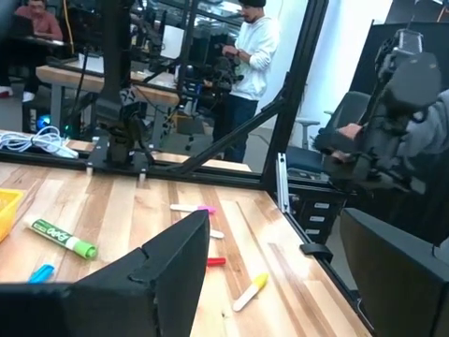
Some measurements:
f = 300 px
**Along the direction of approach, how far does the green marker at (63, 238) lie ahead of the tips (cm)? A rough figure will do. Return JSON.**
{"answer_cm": 26}

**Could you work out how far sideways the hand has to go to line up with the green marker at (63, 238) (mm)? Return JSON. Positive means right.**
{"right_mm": -268}

